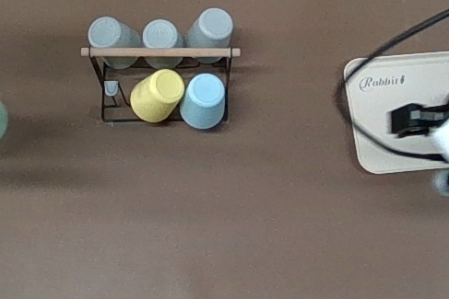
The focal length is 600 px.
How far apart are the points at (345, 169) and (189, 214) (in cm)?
29.1
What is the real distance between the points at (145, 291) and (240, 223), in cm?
19.8
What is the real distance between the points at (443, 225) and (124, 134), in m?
0.584
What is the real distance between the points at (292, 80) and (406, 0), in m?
0.284
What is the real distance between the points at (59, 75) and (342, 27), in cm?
55.3
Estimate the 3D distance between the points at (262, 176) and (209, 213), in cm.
11.6
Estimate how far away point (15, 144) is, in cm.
109.1
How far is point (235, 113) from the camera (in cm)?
111.3
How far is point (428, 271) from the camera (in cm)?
101.5
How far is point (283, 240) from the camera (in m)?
1.037
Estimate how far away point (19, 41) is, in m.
1.160
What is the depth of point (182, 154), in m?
1.087
